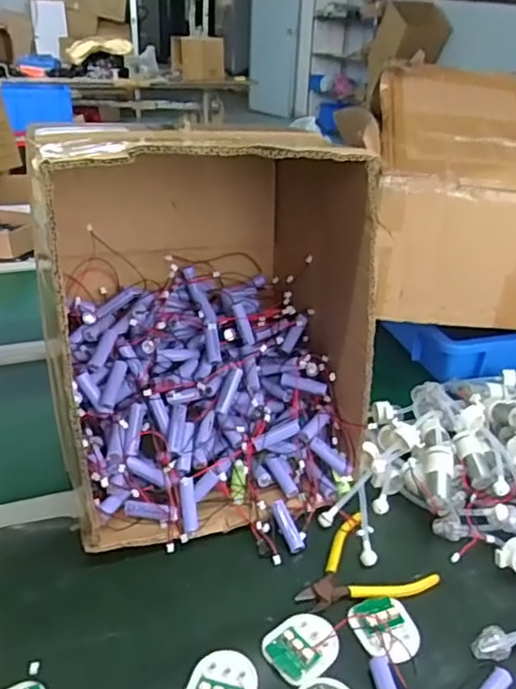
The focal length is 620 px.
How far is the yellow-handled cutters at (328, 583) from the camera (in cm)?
55.6
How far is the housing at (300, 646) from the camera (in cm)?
49.5
